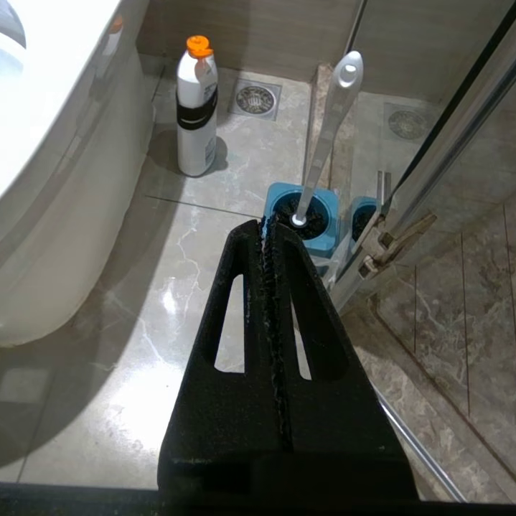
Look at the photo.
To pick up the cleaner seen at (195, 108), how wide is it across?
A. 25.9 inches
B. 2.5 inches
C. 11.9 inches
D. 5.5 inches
B
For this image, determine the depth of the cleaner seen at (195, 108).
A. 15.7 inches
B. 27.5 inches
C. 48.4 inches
B
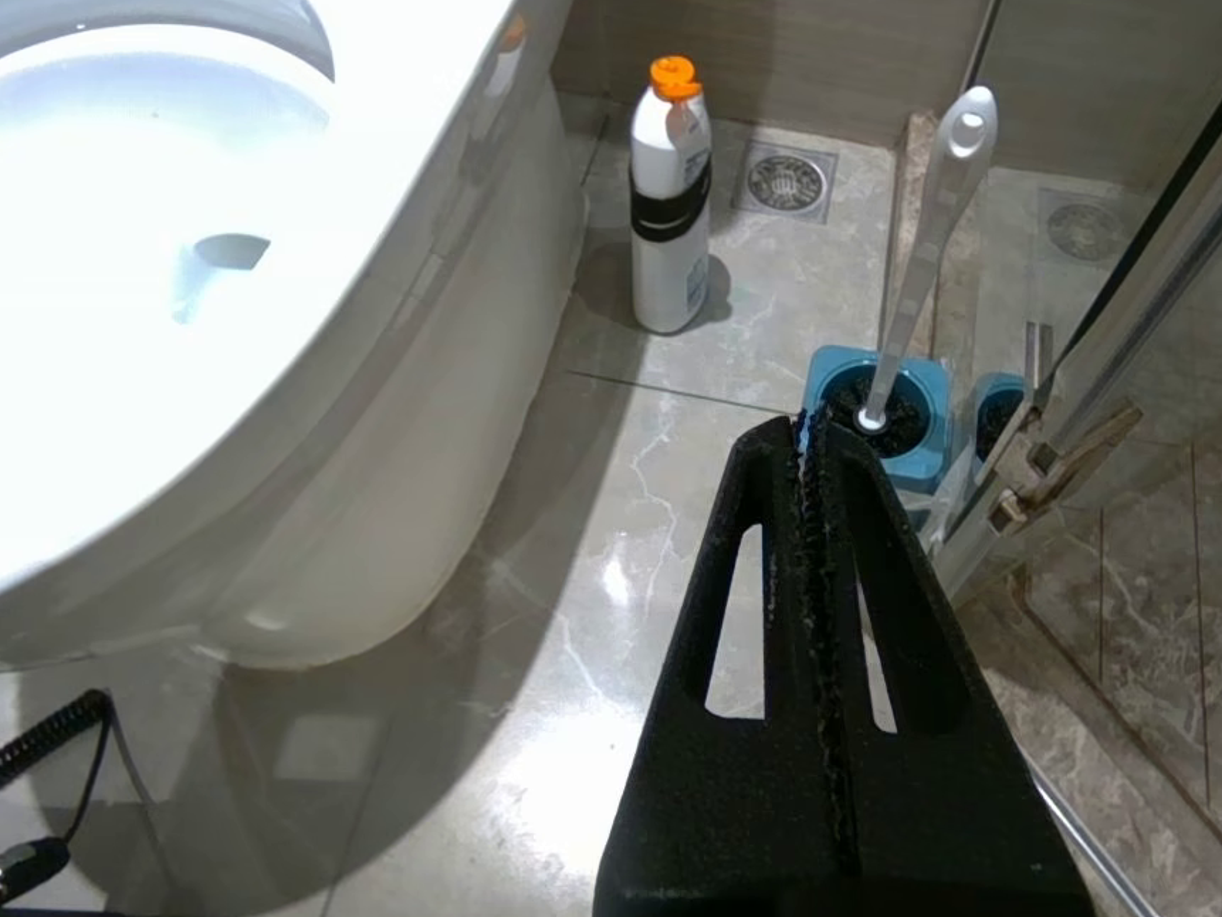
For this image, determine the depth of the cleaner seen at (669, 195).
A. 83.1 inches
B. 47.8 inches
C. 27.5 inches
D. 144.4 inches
C
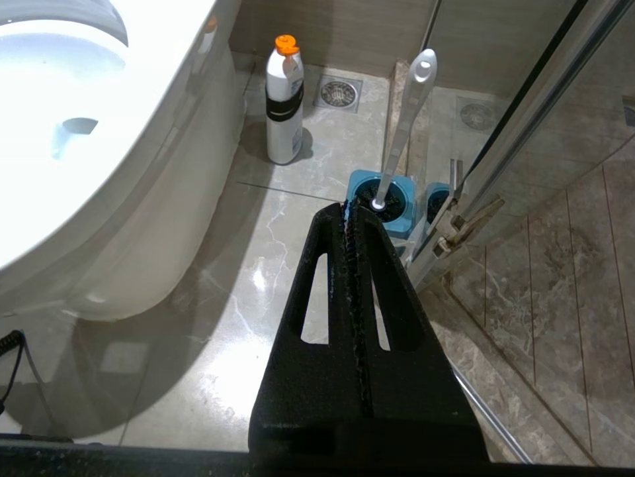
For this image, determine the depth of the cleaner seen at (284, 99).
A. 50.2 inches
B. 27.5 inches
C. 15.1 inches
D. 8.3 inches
B
